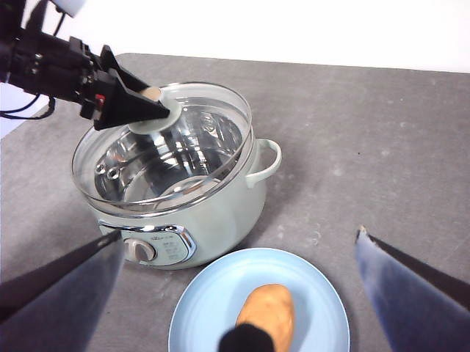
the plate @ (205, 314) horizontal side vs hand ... left
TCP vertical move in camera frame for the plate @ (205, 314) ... down
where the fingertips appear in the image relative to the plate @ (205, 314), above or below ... above
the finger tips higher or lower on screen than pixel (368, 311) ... higher
